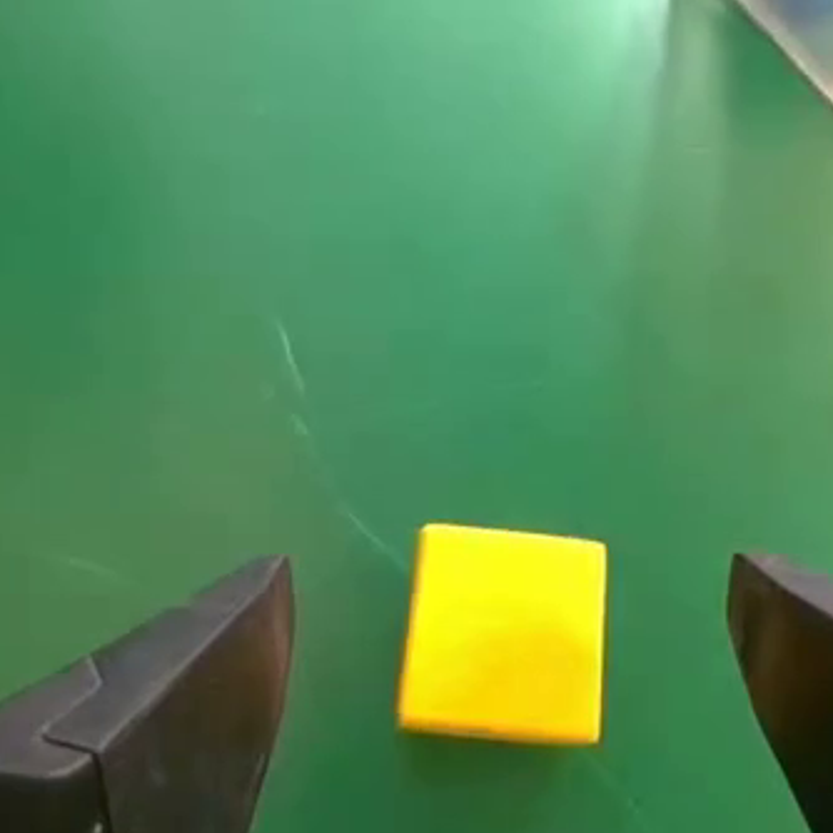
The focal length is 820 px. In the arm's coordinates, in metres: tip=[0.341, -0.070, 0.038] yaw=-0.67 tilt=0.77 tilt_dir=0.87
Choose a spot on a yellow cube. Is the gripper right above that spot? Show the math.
Yellow cube: pixel (502, 629)
Spot straight below the gripper: (509, 618)
Gap right in the picture ≈ -0.001 m
Gap up in the picture ≈ -0.002 m
Picture right, in the arm's axes = (cos(yaw), sin(yaw)) = (cos(-0.67), sin(-0.67)) = (0.784, -0.621)
Picture up, in the arm's axes = (-sin(yaw), cos(yaw)) = (0.621, 0.784)
Move = gap right × picture right + gap up × picture up = -0.001 × (0.784, -0.621) + (-0.002) × (0.621, 0.784) = (-0.002, -0.001) m
Target = tip + move = (0.341, -0.070) + (-0.002, -0.001) = (0.339, -0.071) m
Distance to move = √((-0.002)² + (-0.001)²) = 0.002 m
Lined up (within 0.02 m)? 0.002 < 0.02, so yes
